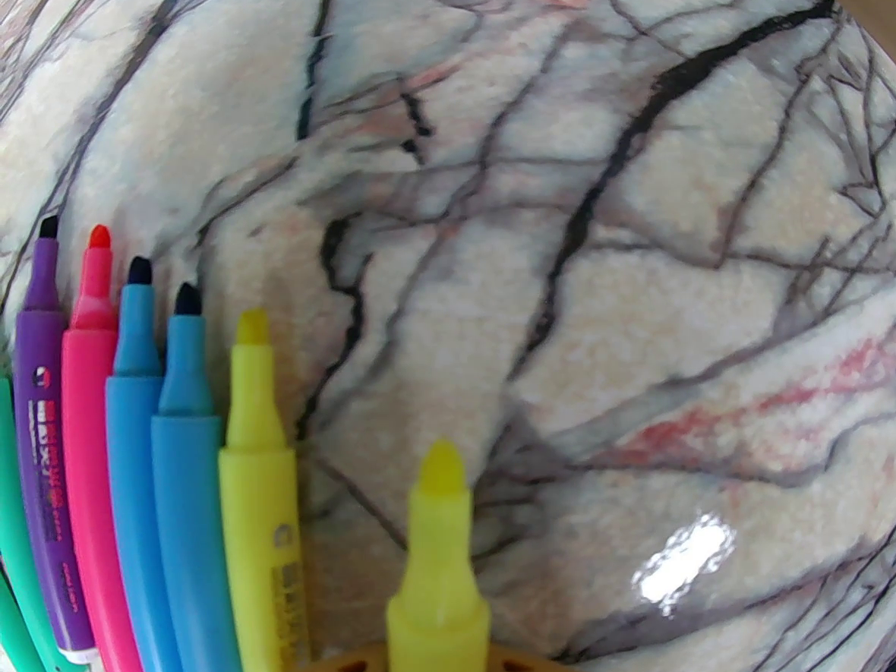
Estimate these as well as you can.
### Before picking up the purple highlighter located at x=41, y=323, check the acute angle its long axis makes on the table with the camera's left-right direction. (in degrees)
89°

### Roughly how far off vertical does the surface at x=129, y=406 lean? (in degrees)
75°

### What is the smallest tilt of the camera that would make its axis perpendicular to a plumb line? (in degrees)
82°

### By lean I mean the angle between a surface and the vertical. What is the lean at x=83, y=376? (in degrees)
75°

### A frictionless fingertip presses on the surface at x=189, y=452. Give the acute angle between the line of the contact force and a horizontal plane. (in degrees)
66°

